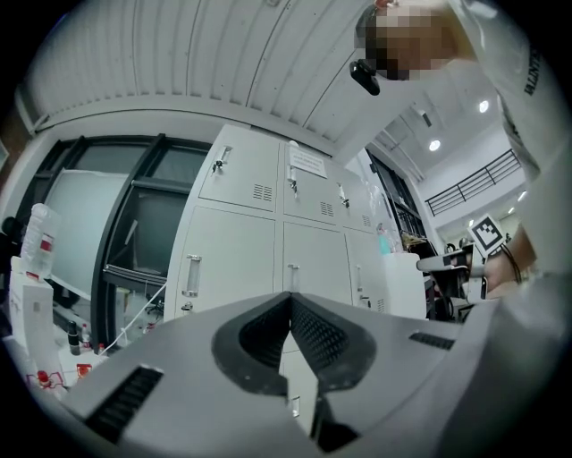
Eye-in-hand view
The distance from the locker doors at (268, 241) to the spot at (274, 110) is 1.63 meters.
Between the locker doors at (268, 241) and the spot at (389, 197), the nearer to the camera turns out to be the locker doors at (268, 241).
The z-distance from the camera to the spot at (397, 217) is 2.48 meters.
